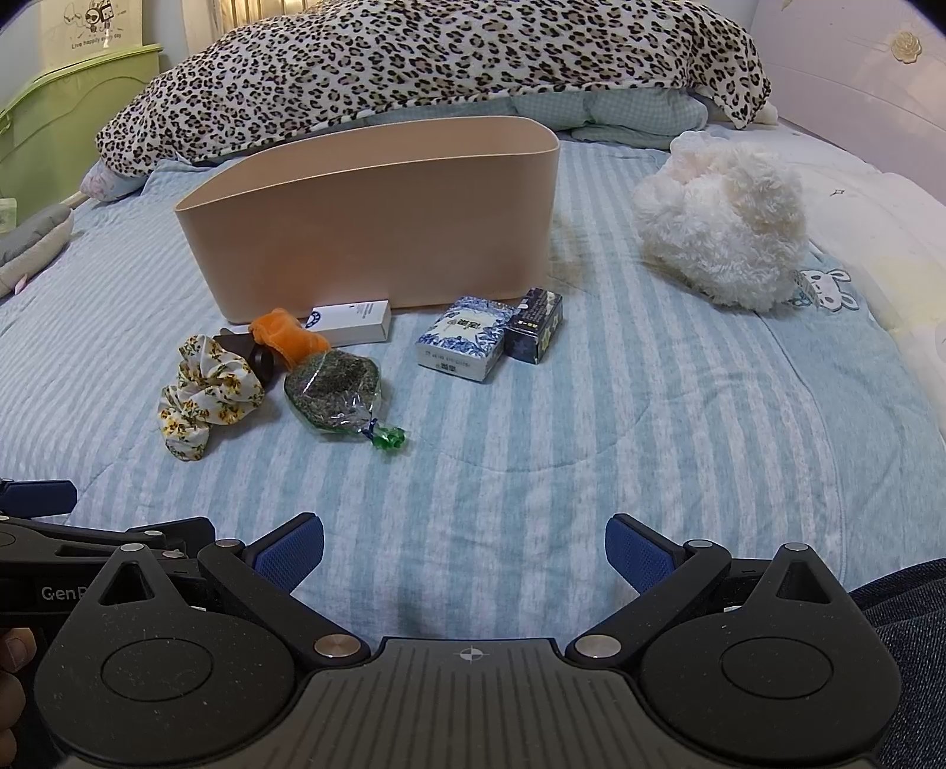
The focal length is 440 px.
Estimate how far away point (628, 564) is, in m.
0.118
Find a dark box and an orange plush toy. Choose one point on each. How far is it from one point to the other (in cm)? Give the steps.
Dark box: pixel (530, 329), depth ≈ 26.5 cm
Orange plush toy: pixel (274, 329), depth ≈ 25.9 cm
Difference in the image plane ≈ 16.2 cm
Depth difference = 26.5 - 25.9 = 0.6 cm
Distance = √(difference in the image plane² + depth difference²) = √(16.2² + 0.6²) = 16.2 cm
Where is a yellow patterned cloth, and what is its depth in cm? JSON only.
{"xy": [214, 388], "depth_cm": 22.9}
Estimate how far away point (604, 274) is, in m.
0.343
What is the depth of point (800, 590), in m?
0.070
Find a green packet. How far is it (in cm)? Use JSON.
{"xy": [333, 388], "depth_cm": 24.2}
